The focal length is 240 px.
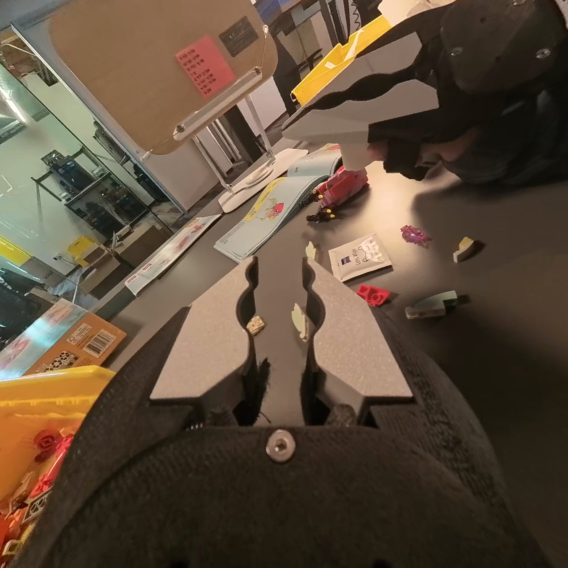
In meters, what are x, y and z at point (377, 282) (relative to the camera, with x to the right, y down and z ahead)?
(0.078, -0.001, 0.198)

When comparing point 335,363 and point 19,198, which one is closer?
point 335,363

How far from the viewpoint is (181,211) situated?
3.845 m

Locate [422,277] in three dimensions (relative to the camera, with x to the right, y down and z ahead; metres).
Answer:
(0.105, -0.005, 0.181)

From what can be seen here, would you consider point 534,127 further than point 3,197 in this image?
No

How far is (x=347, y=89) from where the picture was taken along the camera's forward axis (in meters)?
0.163

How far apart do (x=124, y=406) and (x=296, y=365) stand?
0.448ft

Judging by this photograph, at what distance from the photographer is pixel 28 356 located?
12.66 inches

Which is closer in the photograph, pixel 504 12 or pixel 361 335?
pixel 361 335

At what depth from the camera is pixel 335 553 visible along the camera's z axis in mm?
38

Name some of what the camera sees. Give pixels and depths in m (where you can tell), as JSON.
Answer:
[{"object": "pink-and-red brick model", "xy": [344, 184], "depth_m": 0.289}, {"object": "small tan plate", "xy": [256, 324]}, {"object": "grey table", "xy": [461, 384]}, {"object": "pale green leaf-shaped brick", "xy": [299, 321], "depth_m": 0.202}, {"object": "open instruction booklet", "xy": [270, 221], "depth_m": 0.372}]

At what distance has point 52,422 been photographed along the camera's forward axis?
0.780 feet

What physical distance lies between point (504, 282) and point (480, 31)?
0.150m

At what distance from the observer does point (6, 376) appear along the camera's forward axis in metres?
0.310

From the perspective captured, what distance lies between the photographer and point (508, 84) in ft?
0.440

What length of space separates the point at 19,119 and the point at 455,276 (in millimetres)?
6474

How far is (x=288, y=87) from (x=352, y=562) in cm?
310.1

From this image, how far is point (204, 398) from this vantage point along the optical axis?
2.48 inches
